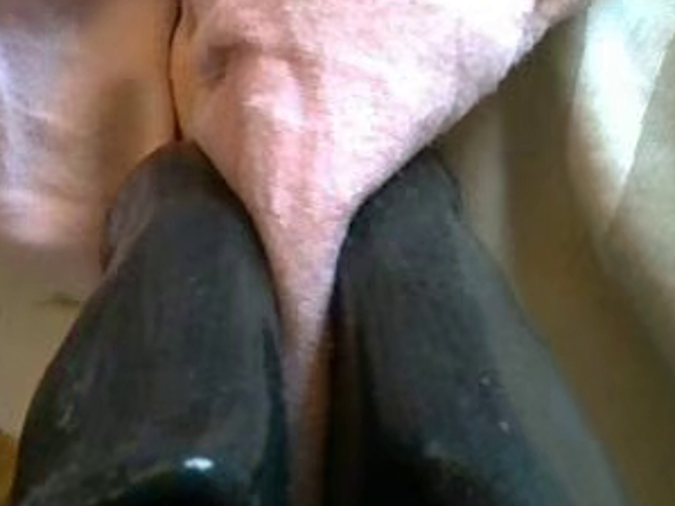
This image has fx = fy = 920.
* **the point at (319,109) distance to camera (m):** 0.07
* **the point at (472,32) distance to camera (m):** 0.07
* **the point at (405,41) distance to camera (m):** 0.07
* **the point at (95,64) distance to camera (m):** 0.10
* **the point at (556,105) distance to camera (m):** 0.09
* **the point at (590,217) distance to camera (m):** 0.09
* **the point at (524,211) distance to camera (m):** 0.09
